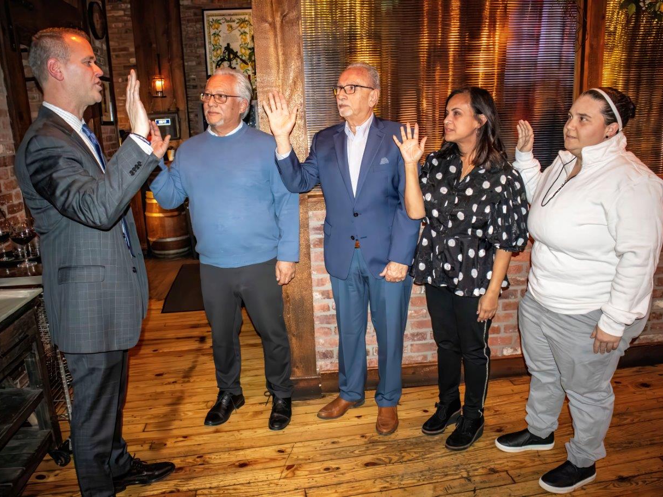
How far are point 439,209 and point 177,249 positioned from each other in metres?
5.01

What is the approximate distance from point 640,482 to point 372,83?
223 centimetres

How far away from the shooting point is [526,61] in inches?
113

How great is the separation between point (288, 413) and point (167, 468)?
2.30 ft

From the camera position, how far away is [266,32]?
267 cm

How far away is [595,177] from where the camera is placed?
78.1 inches

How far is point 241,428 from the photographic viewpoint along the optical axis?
9.20 feet

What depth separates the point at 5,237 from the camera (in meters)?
2.85

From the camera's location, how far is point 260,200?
260 cm

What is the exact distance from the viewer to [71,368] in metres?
2.01

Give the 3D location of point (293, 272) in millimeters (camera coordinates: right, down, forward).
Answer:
(-206, 133, 2727)

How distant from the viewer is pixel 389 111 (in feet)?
9.35

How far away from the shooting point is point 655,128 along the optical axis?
3051 millimetres

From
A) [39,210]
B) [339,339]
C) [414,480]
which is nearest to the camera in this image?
[39,210]

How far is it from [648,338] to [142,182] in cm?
324

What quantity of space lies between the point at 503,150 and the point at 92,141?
1803 millimetres

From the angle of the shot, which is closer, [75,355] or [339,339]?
[75,355]

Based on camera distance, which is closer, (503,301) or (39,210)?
(39,210)

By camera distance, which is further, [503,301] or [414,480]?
[503,301]

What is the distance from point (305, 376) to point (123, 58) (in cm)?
616

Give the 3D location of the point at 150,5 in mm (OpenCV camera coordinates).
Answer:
(-2519, -3389, 6957)

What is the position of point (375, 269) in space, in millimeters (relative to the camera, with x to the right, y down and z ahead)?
(221, 109, 2521)

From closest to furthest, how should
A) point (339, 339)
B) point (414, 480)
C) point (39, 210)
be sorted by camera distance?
point (39, 210), point (414, 480), point (339, 339)
